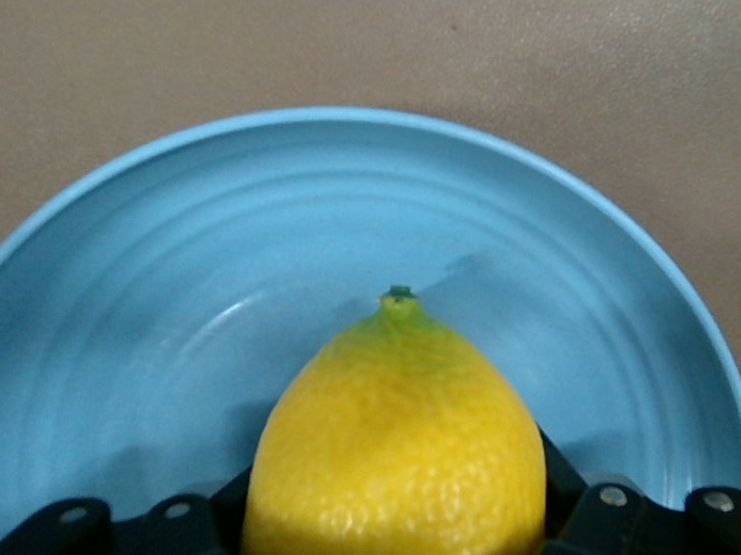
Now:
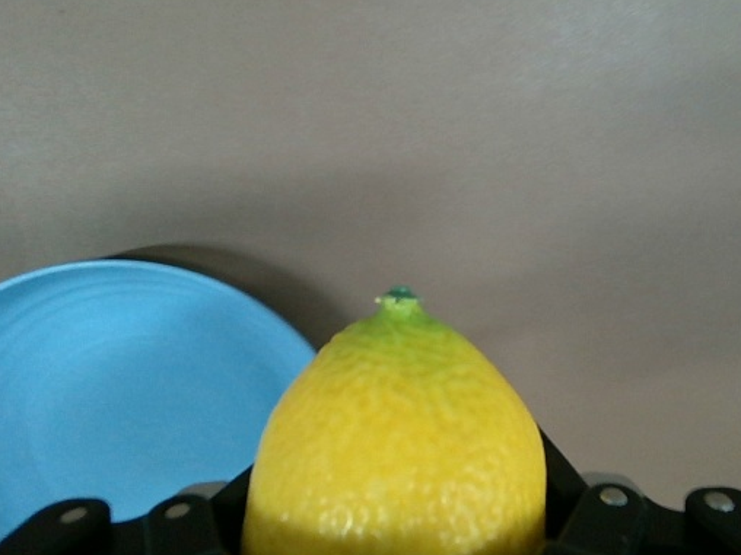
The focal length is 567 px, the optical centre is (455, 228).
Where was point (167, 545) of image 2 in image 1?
on the gripper
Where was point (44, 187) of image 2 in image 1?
[127, 43]
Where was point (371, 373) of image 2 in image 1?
moved
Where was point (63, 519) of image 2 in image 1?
on the gripper
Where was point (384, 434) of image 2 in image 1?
moved
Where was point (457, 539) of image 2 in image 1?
moved
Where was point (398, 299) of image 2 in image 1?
moved
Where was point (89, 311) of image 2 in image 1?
[229, 237]
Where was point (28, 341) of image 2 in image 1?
[133, 309]
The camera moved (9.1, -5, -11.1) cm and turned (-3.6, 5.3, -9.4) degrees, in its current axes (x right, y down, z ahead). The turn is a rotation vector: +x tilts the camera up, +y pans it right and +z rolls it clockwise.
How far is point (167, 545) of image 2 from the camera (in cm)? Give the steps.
Match in image 1: it moves with the camera, so can't triangulate
Depth ≈ 9.3 cm
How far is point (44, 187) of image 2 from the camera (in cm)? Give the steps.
Match in image 1: (127, 43)
Lens distortion: small
Corrected for the turn = (127, 43) rotated by (3.6, -5.3, 9.4) degrees = (85, -70)
Parallax in y = -70 − 187 = -257 px
Pixels from centre = -70 − 228 = -298 px
Depth = (focal length × move down − pixels from centre × move ahead) ÷ parallax = (567 × (-5) − (-298) × (-11.1)) ÷ (-257) = (-2835 − 3307.8) ÷ (-257) = -6142.8 ÷ (-257) = 23.9 cm
